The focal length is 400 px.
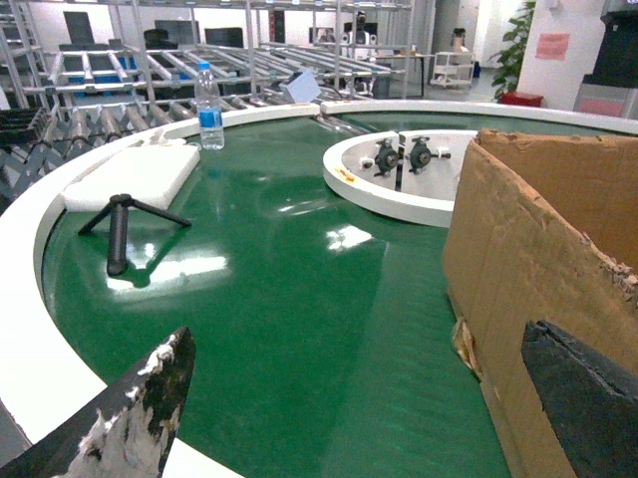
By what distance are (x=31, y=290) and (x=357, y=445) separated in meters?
0.390

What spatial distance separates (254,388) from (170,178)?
0.561 metres

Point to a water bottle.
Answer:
(209, 104)

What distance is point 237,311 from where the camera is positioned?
0.490 meters

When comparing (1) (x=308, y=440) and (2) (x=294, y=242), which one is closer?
(1) (x=308, y=440)

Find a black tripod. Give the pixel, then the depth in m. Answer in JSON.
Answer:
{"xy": [122, 223], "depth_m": 0.599}

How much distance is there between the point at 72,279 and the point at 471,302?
0.501 metres

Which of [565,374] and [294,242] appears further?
[294,242]

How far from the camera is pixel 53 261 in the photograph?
57.8cm

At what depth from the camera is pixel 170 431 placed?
87 mm

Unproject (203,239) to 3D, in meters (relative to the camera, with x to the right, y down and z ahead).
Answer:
(-0.202, -0.016, 0.650)

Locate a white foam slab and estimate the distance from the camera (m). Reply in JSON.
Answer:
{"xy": [135, 174], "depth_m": 0.813}

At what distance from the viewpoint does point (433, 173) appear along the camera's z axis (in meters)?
1.092

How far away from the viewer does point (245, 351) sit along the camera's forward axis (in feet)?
1.410

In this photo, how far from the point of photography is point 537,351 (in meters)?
0.101

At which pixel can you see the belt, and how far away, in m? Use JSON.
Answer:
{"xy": [298, 299], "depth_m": 0.512}

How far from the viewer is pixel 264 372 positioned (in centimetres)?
40.2

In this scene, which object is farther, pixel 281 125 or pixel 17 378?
pixel 281 125

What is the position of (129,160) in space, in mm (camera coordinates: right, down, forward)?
(-441, -195, 887)

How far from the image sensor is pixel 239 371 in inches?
15.86

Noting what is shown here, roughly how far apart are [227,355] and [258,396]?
2.68 inches
